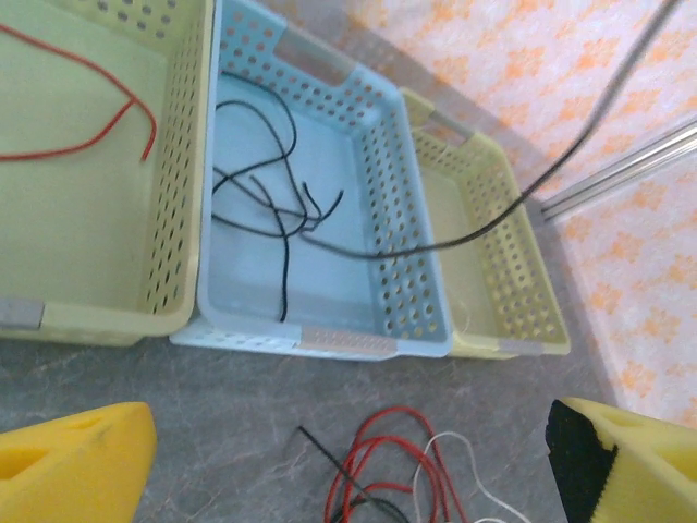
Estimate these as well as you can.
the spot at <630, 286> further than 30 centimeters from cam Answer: Yep.
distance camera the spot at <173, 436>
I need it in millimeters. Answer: 270 millimeters.
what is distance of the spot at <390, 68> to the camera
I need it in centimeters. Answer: 53.2 centimeters.
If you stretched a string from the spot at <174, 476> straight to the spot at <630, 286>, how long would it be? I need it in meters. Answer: 0.759 meters.
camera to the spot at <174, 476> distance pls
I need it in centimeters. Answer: 26.1 centimeters.
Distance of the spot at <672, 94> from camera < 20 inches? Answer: Nope.
